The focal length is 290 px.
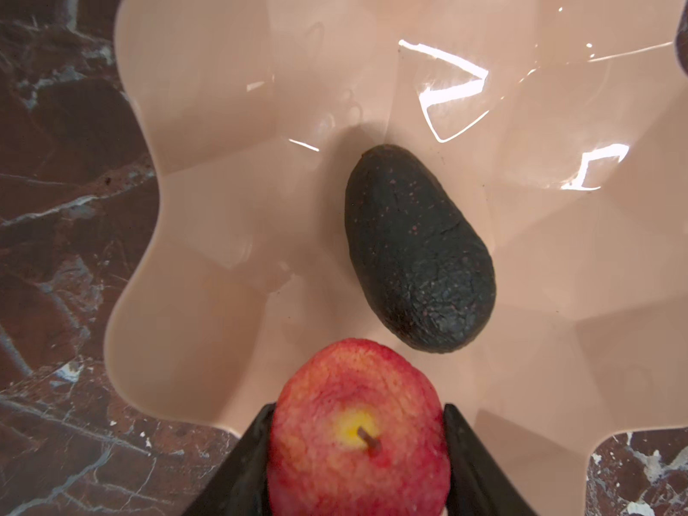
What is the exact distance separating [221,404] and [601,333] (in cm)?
18.4

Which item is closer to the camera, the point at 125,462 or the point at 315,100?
the point at 315,100

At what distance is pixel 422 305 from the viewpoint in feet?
0.36

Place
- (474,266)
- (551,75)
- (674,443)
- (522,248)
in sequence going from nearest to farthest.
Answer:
(474,266) → (551,75) → (522,248) → (674,443)

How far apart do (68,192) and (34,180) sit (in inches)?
0.56

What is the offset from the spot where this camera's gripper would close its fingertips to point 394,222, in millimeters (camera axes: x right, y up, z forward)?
(15, 63, 17)

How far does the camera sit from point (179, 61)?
9.1 cm

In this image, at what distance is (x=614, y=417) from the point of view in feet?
0.43

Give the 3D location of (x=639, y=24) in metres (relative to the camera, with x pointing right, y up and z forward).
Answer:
(0.119, 0.088, 0.109)

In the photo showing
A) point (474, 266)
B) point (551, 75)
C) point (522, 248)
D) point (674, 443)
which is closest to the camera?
point (474, 266)

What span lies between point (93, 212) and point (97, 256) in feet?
0.07

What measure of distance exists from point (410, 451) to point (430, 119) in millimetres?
135

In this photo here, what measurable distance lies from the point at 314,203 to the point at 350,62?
58 millimetres

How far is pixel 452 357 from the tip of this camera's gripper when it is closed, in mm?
87

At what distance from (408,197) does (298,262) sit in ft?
0.20

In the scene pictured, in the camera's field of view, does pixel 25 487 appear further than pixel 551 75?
Yes

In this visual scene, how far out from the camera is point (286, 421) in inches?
3.11

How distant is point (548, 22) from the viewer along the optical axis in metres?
0.12

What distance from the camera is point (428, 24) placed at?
12.2 cm

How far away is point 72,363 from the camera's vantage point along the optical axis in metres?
0.16

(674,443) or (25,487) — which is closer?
(25,487)

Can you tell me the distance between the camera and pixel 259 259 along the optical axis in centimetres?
13.0

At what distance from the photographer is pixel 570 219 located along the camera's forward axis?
0.15 meters

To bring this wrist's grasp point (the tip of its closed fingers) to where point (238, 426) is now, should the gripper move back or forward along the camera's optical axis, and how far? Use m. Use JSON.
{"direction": "forward", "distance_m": 0.018}

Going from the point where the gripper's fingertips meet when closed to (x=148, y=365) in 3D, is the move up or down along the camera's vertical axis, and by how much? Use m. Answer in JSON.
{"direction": "up", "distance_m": 0.019}

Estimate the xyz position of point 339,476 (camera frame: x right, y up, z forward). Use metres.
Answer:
(-0.001, -0.049, 0.070)

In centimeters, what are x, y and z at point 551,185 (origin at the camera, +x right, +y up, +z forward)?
(11.3, 3.7, 15.0)
